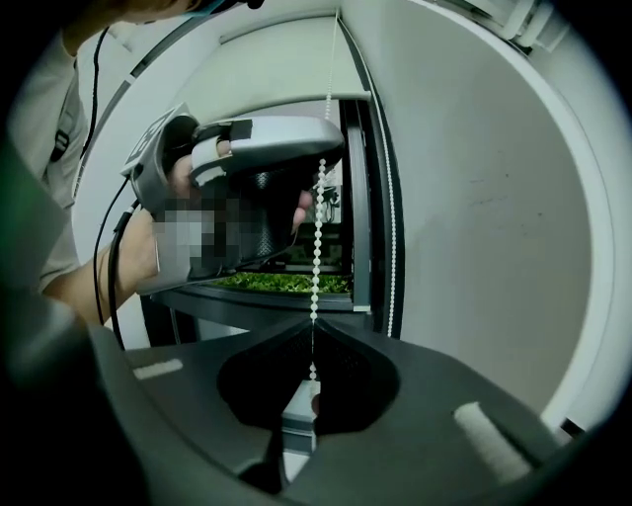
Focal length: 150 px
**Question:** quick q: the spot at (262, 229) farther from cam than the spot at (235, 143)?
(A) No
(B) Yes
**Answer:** B

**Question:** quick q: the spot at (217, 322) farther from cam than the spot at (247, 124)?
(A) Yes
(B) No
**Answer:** A

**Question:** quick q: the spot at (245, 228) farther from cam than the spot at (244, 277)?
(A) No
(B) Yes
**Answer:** A

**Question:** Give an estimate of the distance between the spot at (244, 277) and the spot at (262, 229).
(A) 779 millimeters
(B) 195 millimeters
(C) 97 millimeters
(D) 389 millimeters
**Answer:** A

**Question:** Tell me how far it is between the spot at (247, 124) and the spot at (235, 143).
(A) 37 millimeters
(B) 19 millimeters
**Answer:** B

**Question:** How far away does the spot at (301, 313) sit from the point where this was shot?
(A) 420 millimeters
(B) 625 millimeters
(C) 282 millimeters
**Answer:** C

